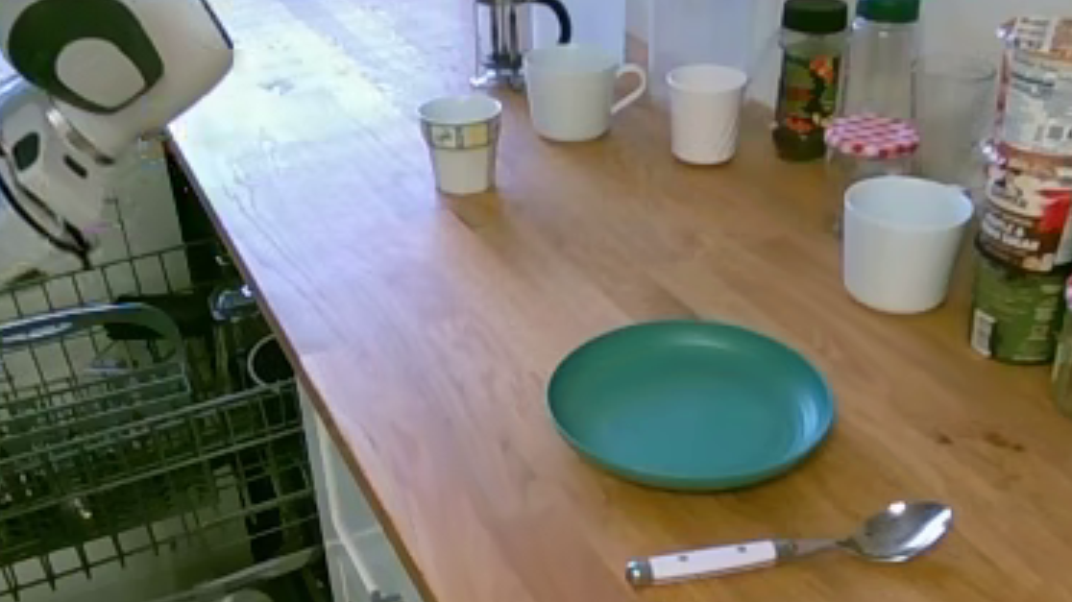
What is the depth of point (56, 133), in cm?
82.2
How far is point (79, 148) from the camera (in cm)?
83.4
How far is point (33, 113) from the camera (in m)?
0.81
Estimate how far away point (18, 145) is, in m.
0.81
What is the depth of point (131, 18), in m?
0.77
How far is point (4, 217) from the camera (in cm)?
78.9
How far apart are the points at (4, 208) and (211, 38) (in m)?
0.19
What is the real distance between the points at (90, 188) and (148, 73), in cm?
10.7
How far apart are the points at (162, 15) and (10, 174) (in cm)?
15.8
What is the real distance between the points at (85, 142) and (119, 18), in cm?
11.9
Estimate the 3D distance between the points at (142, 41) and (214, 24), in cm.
6.6
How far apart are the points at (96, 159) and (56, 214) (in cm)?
6.0
